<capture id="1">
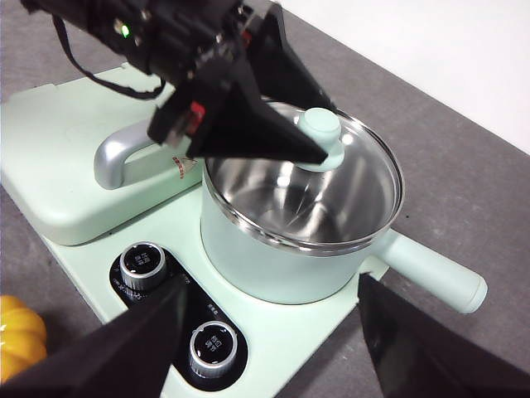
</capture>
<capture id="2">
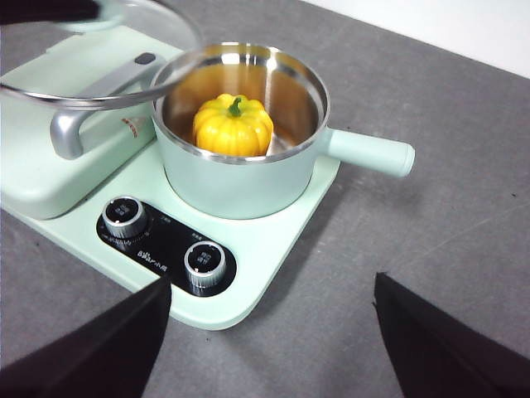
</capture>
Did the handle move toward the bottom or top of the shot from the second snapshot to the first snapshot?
bottom
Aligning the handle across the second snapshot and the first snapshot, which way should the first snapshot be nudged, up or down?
up
